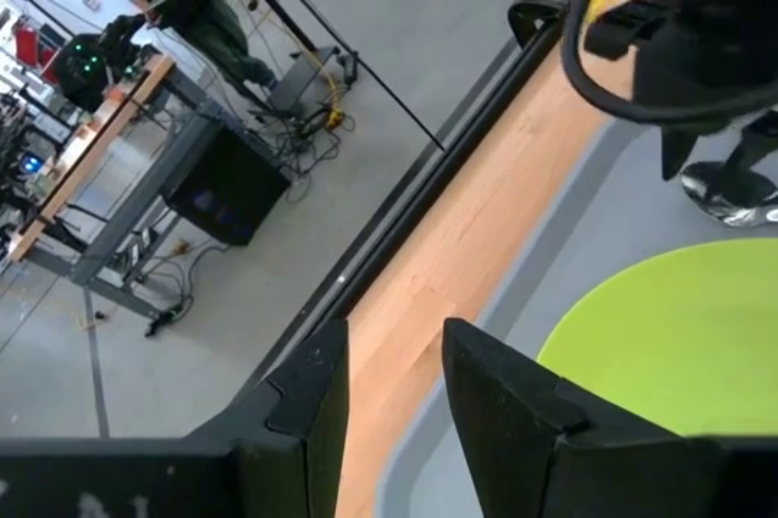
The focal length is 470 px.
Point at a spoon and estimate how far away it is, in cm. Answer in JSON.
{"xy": [734, 193], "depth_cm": 32.8}
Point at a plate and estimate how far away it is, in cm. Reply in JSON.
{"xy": [683, 340], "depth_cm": 29.7}
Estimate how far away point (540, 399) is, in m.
0.067
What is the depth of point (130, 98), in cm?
226.6
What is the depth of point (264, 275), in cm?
235.8
